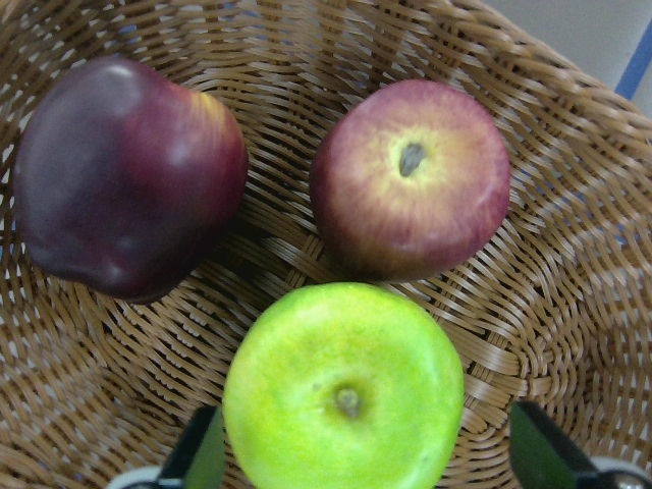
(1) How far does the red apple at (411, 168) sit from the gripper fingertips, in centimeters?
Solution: 8.4 cm
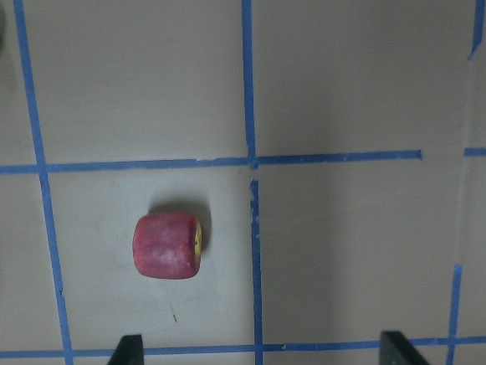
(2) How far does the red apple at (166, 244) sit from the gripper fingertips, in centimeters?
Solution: 25.0 cm
